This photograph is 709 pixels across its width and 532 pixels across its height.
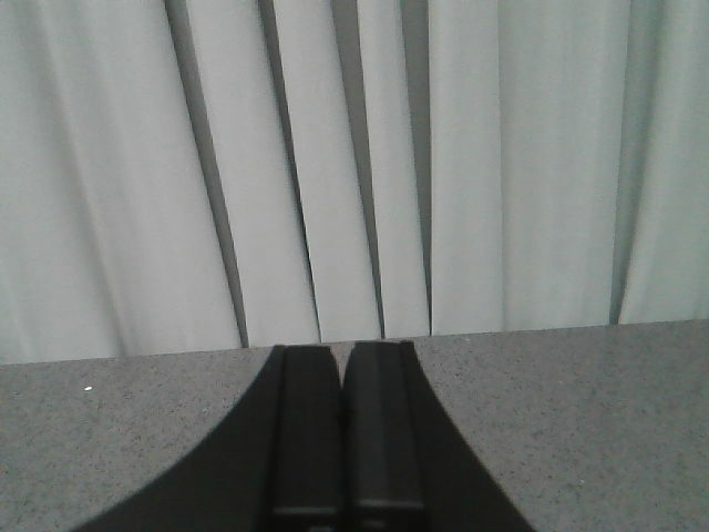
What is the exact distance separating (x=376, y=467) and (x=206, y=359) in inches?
26.30

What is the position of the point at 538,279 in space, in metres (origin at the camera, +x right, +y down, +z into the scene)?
(0.249, 0.046, 0.700)

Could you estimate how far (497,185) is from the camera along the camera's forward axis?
644 mm

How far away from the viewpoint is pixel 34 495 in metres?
0.51

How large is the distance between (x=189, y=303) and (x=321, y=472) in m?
0.66

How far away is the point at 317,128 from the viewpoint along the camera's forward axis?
61.1 cm

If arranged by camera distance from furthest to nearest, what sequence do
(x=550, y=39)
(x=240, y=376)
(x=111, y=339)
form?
1. (x=111, y=339)
2. (x=240, y=376)
3. (x=550, y=39)

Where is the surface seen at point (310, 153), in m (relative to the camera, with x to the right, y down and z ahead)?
(-0.036, -0.102, 0.620)

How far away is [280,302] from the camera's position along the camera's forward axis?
69.7 centimetres

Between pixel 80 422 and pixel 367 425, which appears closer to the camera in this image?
pixel 367 425

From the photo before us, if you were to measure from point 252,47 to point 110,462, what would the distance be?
45.1 centimetres

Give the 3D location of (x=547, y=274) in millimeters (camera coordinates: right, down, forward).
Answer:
(258, 39, 694)

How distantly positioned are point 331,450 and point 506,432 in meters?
0.51

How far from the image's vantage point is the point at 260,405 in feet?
0.29

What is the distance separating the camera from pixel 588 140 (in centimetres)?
62.0

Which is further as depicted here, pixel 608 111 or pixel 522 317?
pixel 522 317

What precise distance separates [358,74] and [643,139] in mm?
333

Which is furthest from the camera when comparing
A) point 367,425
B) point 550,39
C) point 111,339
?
point 111,339

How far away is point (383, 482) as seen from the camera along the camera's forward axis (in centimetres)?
7.5

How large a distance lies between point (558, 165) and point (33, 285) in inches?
26.08

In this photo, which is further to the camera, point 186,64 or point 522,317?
point 522,317

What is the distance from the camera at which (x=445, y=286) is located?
2.255ft

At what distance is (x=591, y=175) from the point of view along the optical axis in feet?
2.08
